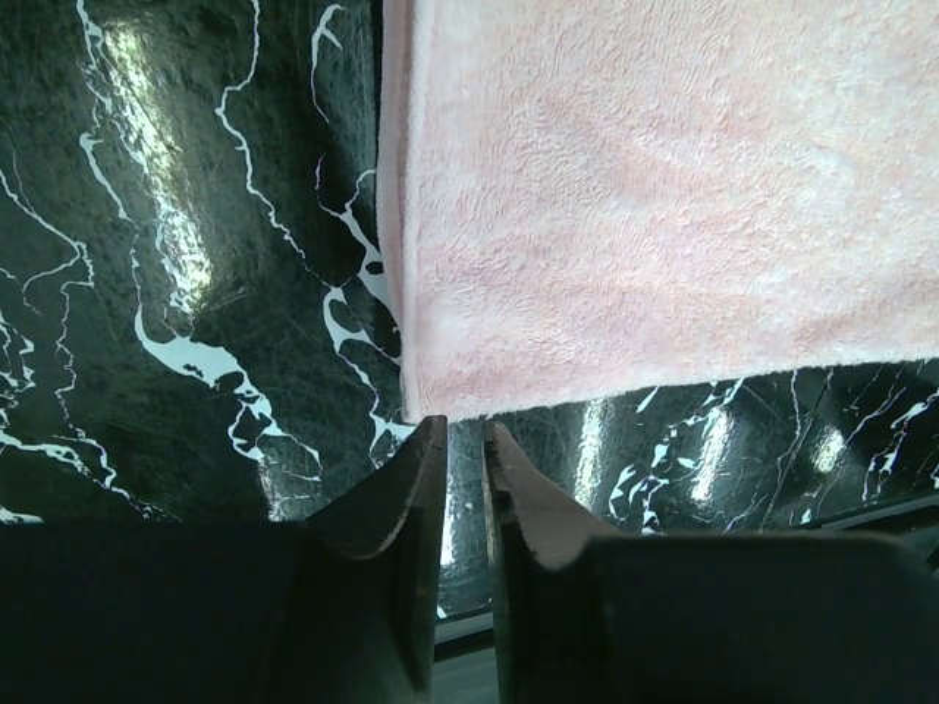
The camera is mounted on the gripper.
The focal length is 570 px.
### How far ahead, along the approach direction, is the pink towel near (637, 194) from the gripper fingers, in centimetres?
6.5 centimetres

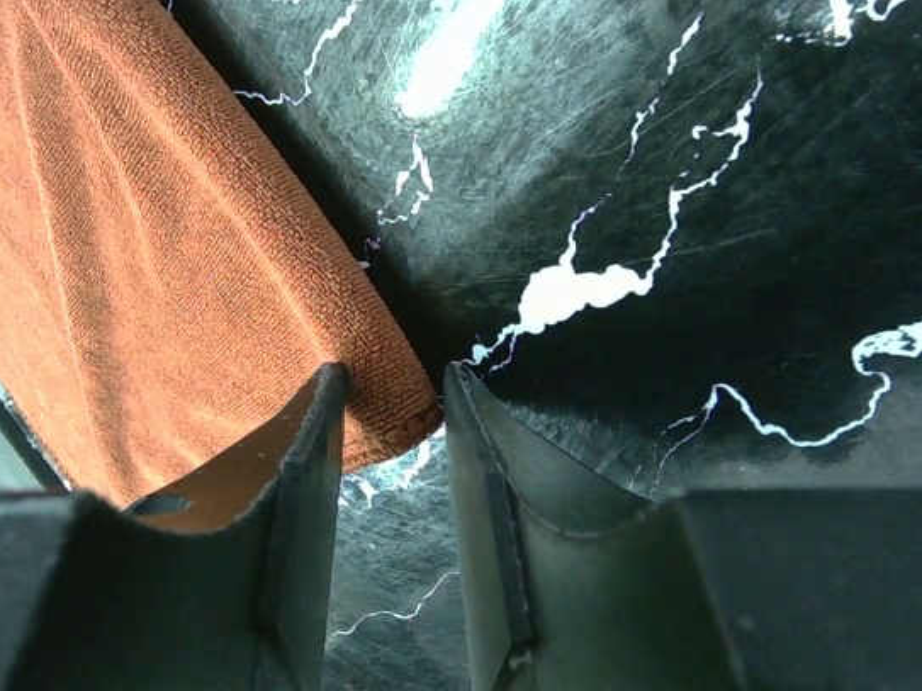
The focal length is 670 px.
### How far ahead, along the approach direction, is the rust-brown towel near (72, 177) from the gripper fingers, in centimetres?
8.1 centimetres

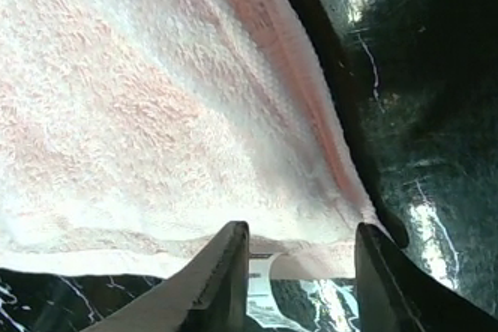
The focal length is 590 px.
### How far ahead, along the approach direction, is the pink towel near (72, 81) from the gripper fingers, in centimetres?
5.0 centimetres

